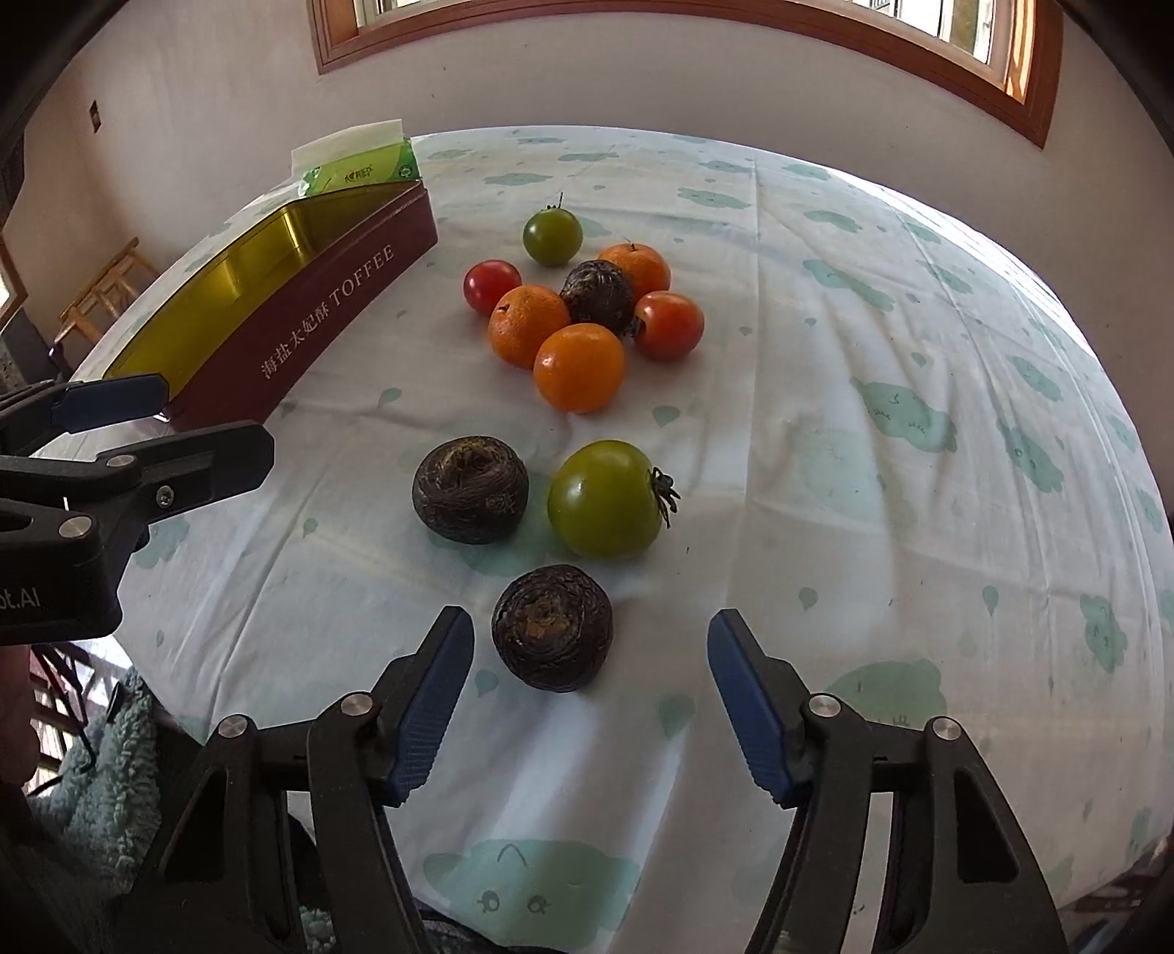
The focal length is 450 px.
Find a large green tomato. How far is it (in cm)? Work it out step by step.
Position in the image: (604, 498)
Edges: (568, 549), (647, 457)
Size in the image = √((647 − 568)² + (549 − 457)²) = 121 px
Physical size ≈ 3.6 cm
Depth = focal length × physical size / size in the image = 450 × 3.6 / 121 = 13.4 cm
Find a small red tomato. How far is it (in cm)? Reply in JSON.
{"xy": [490, 285], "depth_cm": 20.7}
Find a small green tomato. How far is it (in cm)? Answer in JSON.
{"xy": [553, 234], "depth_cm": 22.9}
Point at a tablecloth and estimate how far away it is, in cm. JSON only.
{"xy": [844, 412], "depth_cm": 18.5}
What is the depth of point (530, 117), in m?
0.653
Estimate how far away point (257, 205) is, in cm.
47.9
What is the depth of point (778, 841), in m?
0.098
